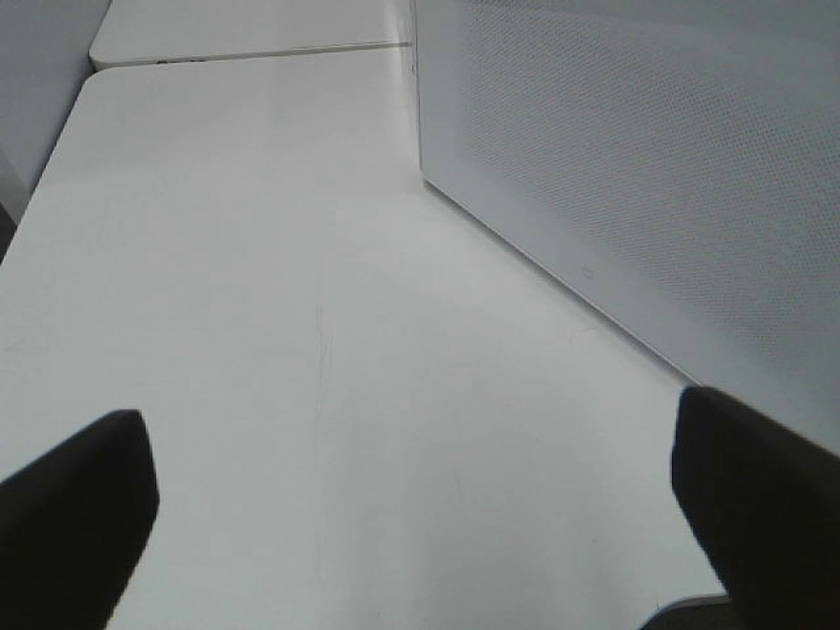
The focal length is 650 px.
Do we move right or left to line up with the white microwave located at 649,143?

Right

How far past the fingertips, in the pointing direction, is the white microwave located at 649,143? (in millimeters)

241 millimetres

